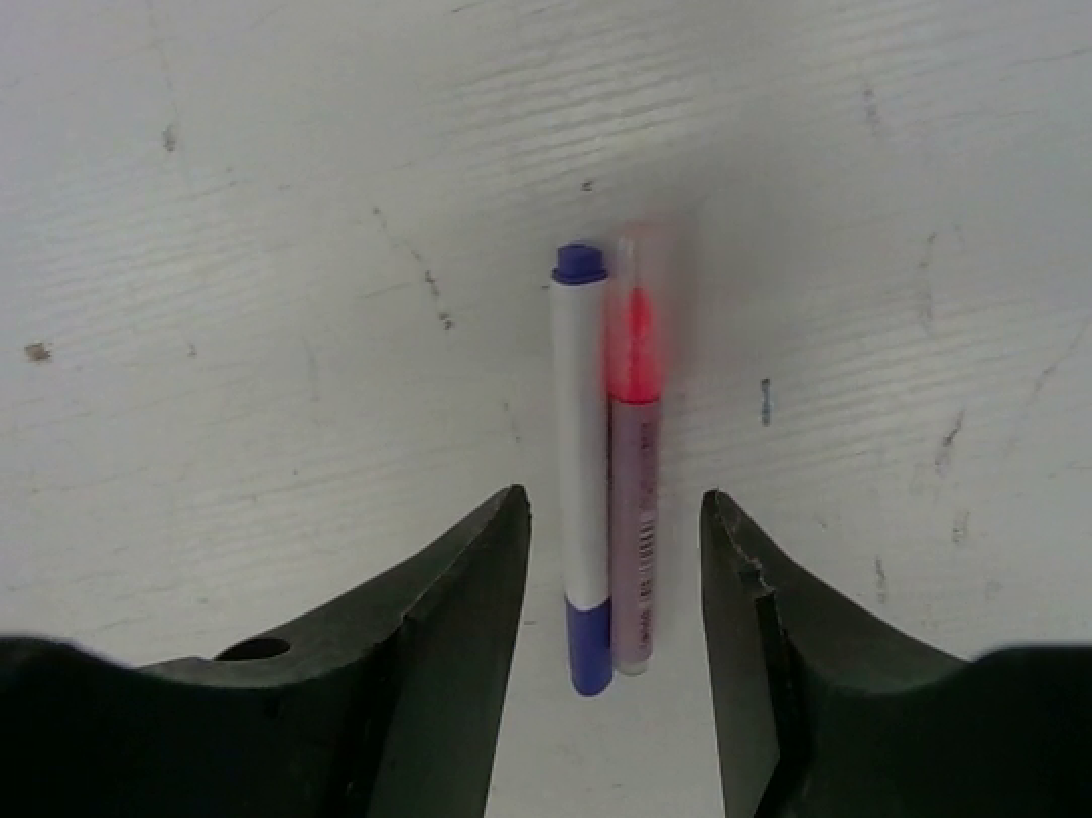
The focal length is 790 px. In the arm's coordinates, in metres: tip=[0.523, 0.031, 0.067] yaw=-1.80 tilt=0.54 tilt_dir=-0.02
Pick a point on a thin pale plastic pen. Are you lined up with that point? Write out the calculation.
Thin pale plastic pen: at (633, 339)
Spot straight below the gripper: (639, 433)
Gap right in the picture ≈ -0.001 m
Gap up in the picture ≈ 0.022 m
Picture right, in the arm's axes = (cos(yaw), sin(yaw)) = (cos(-1.80), sin(-1.80)) = (-0.227, -0.974)
Picture up, in the arm's axes = (-sin(yaw), cos(yaw)) = (0.974, -0.227)
Move = gap right * picture right + gap up * picture up = -0.001 * (-0.227, -0.974) + 0.022 * (0.974, -0.227) = (0.022, -0.004) m
New position = tip + move = (0.523, 0.031) + (0.022, -0.004) = (0.545, 0.027) m
Distance to move = sqrt(0.022^2 + (-0.004)^2) = 0.022 m
Lined up (within 0.02 m)? 0.022 >= 0.02, so no
